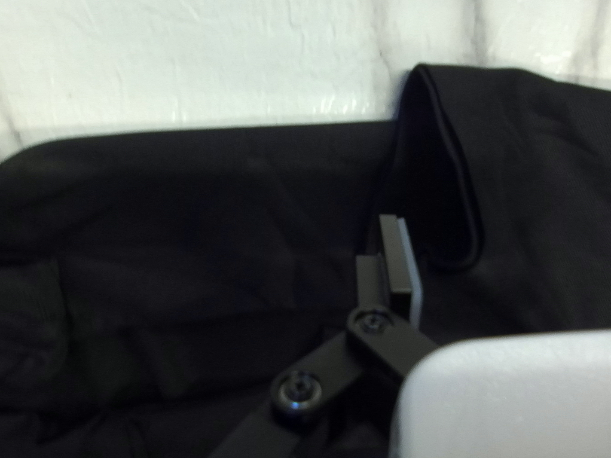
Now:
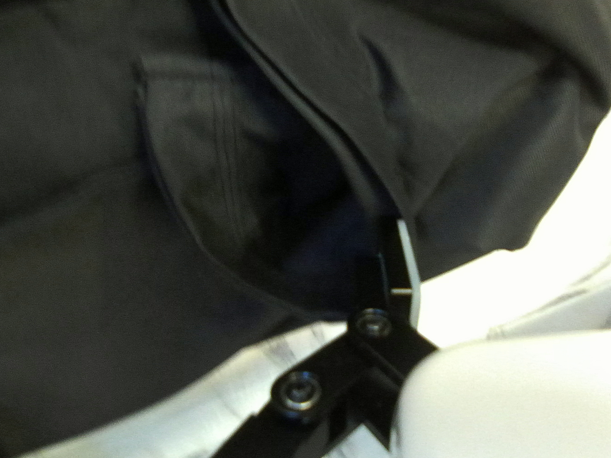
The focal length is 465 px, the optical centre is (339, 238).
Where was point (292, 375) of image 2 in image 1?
on the gripper
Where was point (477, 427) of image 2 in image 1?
on the gripper
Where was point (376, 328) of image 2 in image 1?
on the gripper
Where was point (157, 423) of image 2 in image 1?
out of view
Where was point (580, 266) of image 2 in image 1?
out of view
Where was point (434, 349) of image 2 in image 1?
on the gripper
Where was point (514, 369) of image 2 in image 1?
on the gripper
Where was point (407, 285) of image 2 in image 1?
on the gripper
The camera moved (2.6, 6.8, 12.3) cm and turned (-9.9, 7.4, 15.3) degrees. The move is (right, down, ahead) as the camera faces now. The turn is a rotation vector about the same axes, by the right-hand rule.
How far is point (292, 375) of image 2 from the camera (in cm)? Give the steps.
Same point in image 1: it moves with the camera, so can't triangulate
Estimated depth ≈ 9.4 cm
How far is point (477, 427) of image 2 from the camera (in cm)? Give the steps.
Same point in image 1: it moves with the camera, so can't triangulate
Estimated depth ≈ 6.5 cm
